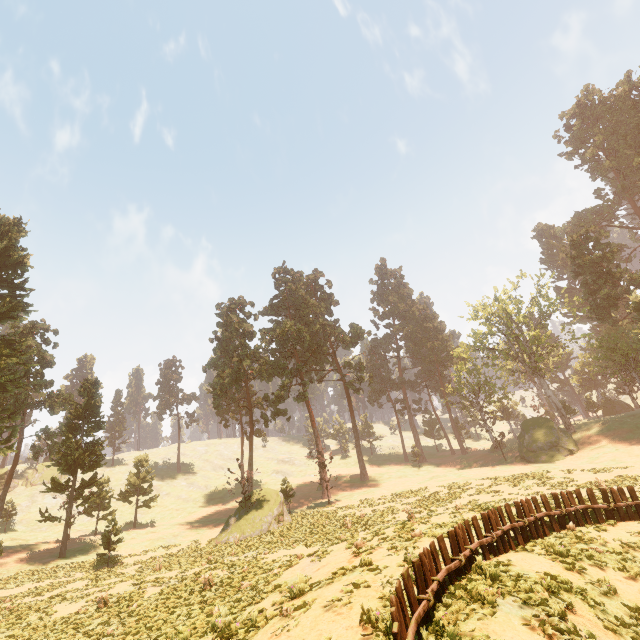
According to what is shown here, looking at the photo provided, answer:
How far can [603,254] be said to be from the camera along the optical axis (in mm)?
41188

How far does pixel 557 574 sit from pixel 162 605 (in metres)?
15.8

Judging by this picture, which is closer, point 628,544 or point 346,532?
point 628,544

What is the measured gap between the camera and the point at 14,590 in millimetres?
22078

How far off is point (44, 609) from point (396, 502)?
25164mm

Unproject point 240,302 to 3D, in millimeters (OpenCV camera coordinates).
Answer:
(-12204, -2687, 49125)

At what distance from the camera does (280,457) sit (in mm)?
74250

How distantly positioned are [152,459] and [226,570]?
2688 inches

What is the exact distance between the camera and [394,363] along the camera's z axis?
71562mm

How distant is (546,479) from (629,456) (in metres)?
10.8

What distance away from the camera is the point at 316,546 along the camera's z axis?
68.0ft

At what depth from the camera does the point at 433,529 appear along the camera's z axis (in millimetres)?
13844

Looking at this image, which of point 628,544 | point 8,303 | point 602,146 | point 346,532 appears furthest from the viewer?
point 602,146

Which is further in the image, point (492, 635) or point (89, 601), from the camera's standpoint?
point (89, 601)

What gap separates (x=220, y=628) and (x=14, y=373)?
32.6m

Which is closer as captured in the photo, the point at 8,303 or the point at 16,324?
the point at 8,303

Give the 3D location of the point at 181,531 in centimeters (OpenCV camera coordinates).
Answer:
(-1551, 2369, 3584)

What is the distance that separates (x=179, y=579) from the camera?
17.5m

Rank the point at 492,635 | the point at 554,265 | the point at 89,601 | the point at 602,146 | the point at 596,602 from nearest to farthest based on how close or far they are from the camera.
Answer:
1. the point at 492,635
2. the point at 596,602
3. the point at 89,601
4. the point at 602,146
5. the point at 554,265

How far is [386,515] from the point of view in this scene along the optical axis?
2519cm

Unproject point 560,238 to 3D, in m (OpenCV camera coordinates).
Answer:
(52.84, -17.91, 70.31)

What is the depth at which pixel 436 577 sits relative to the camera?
284 inches

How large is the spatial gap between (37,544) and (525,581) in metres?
45.4
